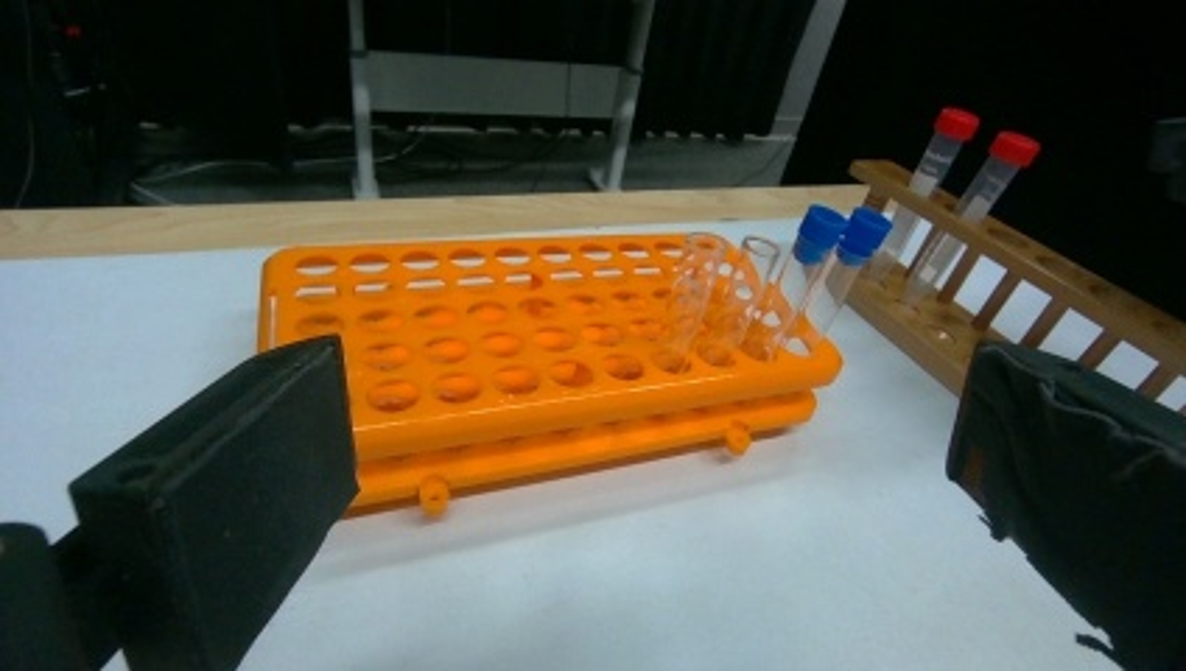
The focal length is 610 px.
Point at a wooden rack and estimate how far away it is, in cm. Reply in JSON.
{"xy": [935, 328], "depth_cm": 38.5}
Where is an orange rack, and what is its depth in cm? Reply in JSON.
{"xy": [513, 392], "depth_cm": 23.1}
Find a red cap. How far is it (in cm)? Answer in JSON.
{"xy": [958, 121], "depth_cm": 34.6}
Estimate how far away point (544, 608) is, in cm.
21.3
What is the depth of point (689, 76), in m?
2.33
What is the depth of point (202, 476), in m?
0.06
